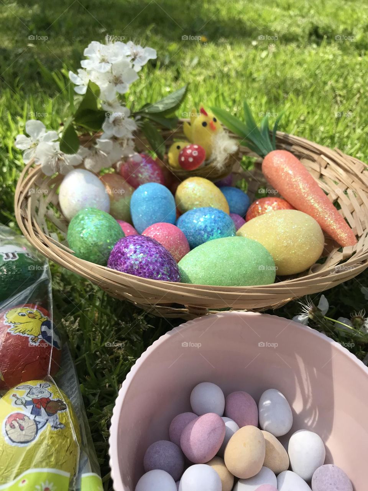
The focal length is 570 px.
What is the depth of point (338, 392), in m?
0.33
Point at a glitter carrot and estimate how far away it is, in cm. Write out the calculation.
Position in the image: (288, 175)
Opposite edges: (216, 107), (353, 245)
Size in pixels = sqrt((353 - 216)^2 + (245 - 107)^2) = 194 px
Actual size: about 14.3 cm
Distance from the camera = focal length * actual size / size in pixels = 570 * 14.3 / 194 = 42.0 cm
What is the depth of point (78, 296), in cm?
42.6
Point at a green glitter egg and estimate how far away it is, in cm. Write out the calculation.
Position in the image: (229, 263)
Opposite edges: (178, 264), (273, 262)
Size in pixels = sqrt((273 - 178)^2 + (264 - 262)^2) = 95 px
Actual size: about 5.9 cm
Distance from the camera = focal length * actual size / size in pixels = 570 * 5.9 / 95 = 35.4 cm
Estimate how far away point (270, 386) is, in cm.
34.7
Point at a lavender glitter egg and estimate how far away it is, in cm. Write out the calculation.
Position in the image: (143, 259)
Opposite edges: (112, 249), (178, 270)
Size in pixels = sqrt((178 - 112)^2 + (270 - 249)^2) = 69 px
Actual size: about 4.2 cm
Distance from the camera = focal length * actual size / size in pixels = 570 * 4.2 / 69 = 34.7 cm
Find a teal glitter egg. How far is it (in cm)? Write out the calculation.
Position in the image: (94, 235)
Opposite edges: (89, 208), (97, 264)
Size in pixels = sqrt((97 - 89)^2 + (264 - 208)^2) = 57 px
Actual size: about 3.6 cm
Distance from the camera = focal length * actual size / size in pixels = 570 * 3.6 / 57 = 36.0 cm
